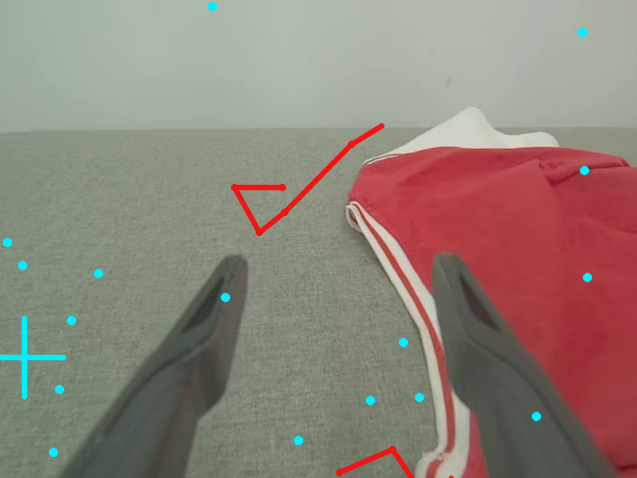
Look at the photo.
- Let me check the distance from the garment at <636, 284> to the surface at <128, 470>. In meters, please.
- Just about 0.225 m.
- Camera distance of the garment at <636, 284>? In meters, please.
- It's roughly 0.206 m from the lens.
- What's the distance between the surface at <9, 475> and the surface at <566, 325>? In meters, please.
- About 0.210 m apart.
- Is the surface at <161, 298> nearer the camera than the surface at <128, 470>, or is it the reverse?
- The surface at <128, 470>, by the look of it.
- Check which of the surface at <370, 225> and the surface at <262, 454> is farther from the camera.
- The surface at <370, 225>, it's more distant.
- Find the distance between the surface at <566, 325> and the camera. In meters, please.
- It's roughly 0.184 m from the lens.
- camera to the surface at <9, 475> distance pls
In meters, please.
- 0.153 m or so.
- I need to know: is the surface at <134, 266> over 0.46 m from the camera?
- No
